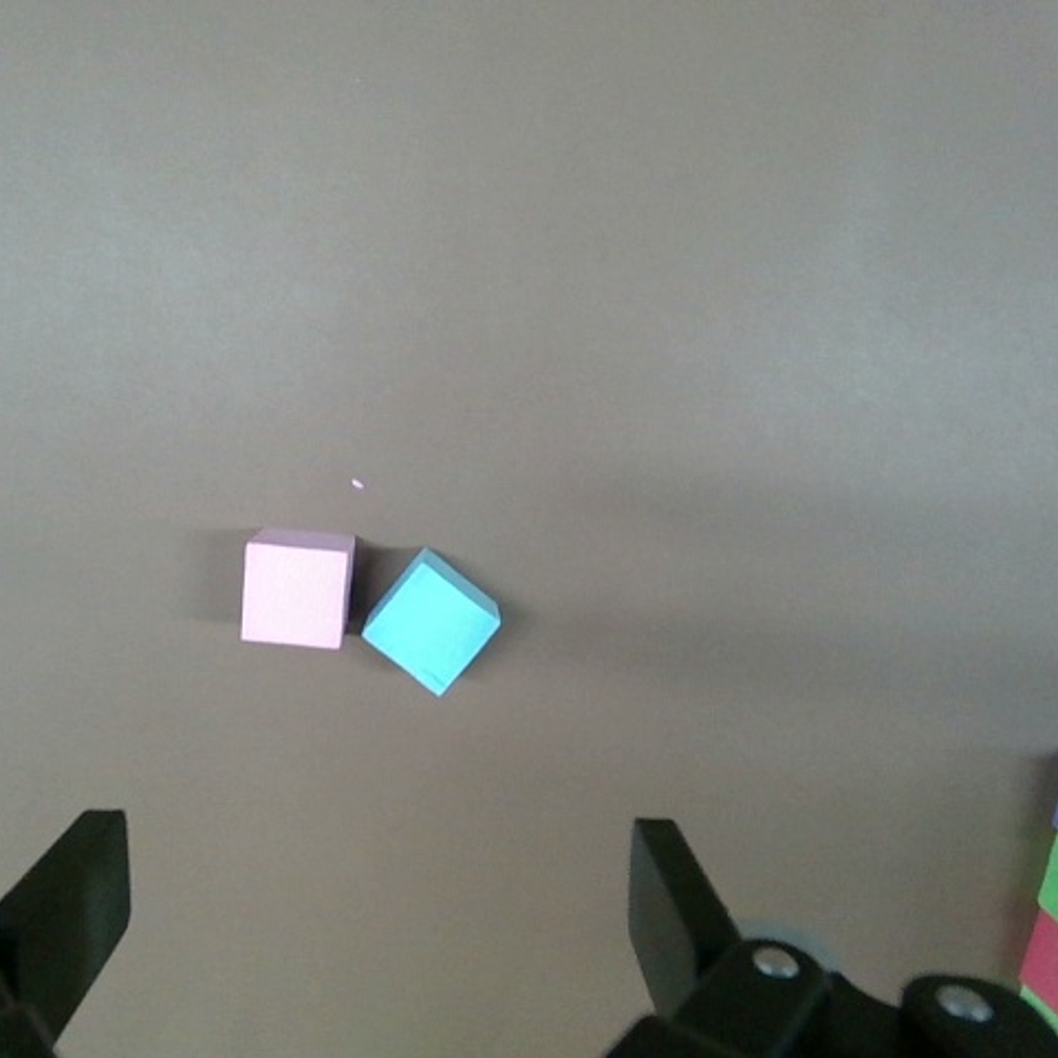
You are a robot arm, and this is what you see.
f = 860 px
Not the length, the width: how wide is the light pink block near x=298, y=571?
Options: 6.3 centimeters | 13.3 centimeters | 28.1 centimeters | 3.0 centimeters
6.3 centimeters
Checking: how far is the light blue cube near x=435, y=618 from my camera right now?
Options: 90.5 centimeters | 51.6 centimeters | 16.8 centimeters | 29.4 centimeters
51.6 centimeters
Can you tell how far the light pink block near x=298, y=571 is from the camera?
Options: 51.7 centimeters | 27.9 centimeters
51.7 centimeters
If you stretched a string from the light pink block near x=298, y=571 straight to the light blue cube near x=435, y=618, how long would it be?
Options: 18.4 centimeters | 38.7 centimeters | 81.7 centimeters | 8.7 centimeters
8.7 centimeters
